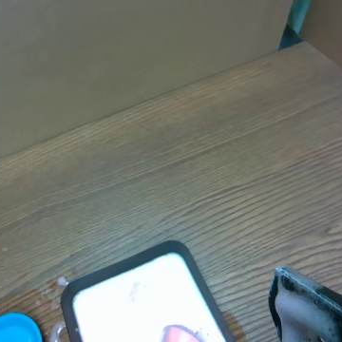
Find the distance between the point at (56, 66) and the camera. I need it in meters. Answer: Estimated at 0.501 meters.
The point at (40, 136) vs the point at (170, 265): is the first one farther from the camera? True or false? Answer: true
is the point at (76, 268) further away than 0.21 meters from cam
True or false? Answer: true
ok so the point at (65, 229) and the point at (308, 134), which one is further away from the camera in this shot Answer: That's the point at (308, 134).
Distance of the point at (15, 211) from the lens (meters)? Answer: The camera is 0.519 meters from the point at (15, 211).
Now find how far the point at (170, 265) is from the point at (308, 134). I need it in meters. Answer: It comes to 0.342 meters.
